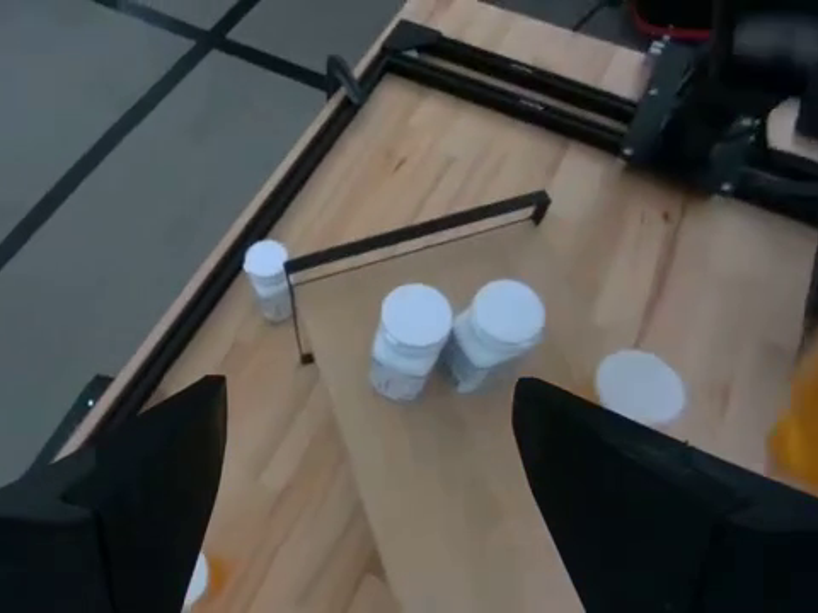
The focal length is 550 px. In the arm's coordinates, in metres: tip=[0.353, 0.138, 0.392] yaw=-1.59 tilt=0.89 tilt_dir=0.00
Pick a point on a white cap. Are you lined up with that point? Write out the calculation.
White cap: at (639, 383)
Where the gripper would land, going straight down: (361, 586)
Offset right in the image ≈ 0.151 m
Offset up in the image ≈ 0.080 m
Image right, in the arm's axes = (cos(yaw), sin(yaw)) = (cos(-1.59), sin(-1.59)) = (-0.019, -1.000)
Image up, in the arm's axes = (-sin(yaw), cos(yaw)) = (1.000, -0.019)
Move = offset right × image right + offset up × image up = 0.151 × (-0.019, -1.000) + 0.080 × (1.000, -0.019) = (0.077, -0.153) m
New position = tip + move = (0.353, 0.138) + (0.077, -0.153) = (0.430, -0.015) m
Length of the move = √(0.077² + (-0.153)²) = 0.171 m
Lined up (within 0.02 m)? 0.171 ≥ 0.02, so no
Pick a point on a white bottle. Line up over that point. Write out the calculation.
White bottle: at (416, 309)
Where the gripper would land, going straight down: (361, 586)
Offset right in the image ≈ 0.032 m
Offset up in the image ≈ 0.120 m
Image right, in the arm's axes = (cos(yaw), sin(yaw)) = (cos(-1.59), sin(-1.59)) = (-0.019, -1.000)
Image up, in the arm's axes = (-sin(yaw), cos(yaw)) = (1.000, -0.019)
Move = offset right × image right + offset up × image up = 0.032 × (-0.019, -1.000) + 0.120 × (1.000, -0.019) = (0.119, -0.034) m
New position = tip + move = (0.353, 0.138) + (0.119, -0.034) = (0.472, 0.104) m
Length of the move = √(0.119² + (-0.034)²) = 0.124 m
Lined up before moving (within 0.02 m)? 0.124 ≥ 0.02, so no
